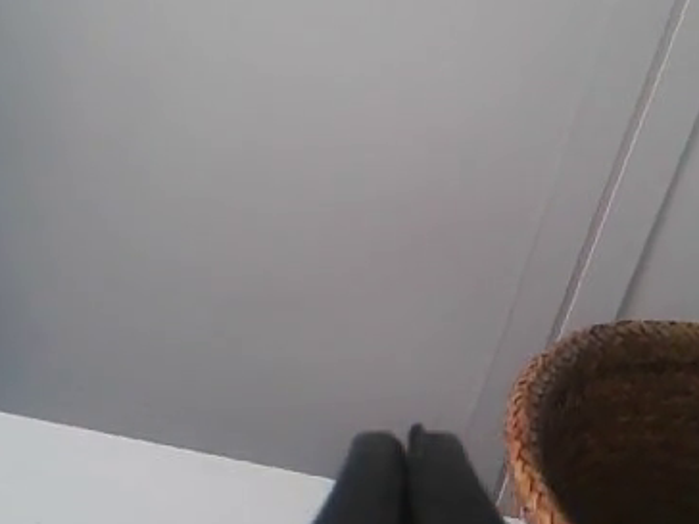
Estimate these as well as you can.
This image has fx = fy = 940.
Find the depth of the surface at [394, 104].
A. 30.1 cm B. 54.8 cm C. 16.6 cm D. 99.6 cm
D.
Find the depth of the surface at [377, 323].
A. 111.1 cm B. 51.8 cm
A.
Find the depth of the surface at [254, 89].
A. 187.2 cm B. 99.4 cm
B.
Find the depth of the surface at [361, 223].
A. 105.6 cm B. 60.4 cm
A.
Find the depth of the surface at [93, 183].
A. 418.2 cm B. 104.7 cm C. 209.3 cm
B.
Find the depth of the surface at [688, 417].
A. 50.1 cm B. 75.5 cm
A.
